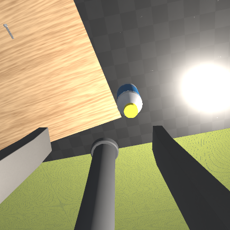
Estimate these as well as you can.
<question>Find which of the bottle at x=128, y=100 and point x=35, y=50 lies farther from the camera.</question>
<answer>point x=35, y=50</answer>
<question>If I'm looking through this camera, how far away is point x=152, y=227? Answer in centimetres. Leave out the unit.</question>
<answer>219.8</answer>
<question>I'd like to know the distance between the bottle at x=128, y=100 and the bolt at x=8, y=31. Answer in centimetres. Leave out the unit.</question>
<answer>33.1</answer>
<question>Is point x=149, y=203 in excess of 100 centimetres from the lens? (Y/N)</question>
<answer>Y</answer>
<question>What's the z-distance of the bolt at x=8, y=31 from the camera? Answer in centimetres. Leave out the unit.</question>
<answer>41.6</answer>
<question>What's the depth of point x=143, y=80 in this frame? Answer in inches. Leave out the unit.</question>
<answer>18.3</answer>
